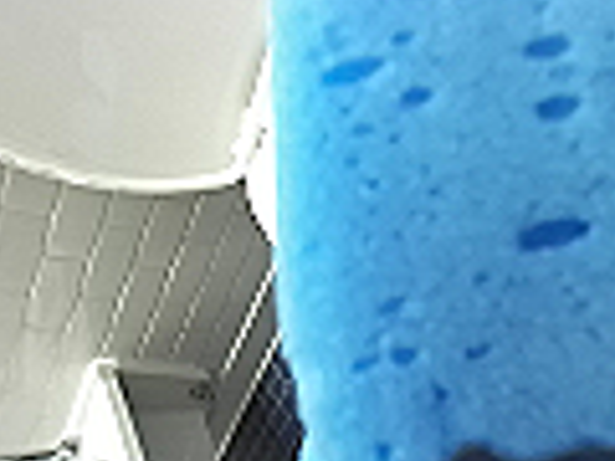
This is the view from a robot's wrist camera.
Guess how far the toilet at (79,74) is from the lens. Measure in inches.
19.2 inches from the camera.
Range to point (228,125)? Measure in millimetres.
Looks like 554 millimetres.
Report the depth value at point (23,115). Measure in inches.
I'd say 18.6 inches.
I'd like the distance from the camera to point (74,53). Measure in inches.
Point (74,53) sits about 19.0 inches away.
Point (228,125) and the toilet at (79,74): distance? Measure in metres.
The distance is about 0.163 metres.
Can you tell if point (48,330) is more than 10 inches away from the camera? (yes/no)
yes
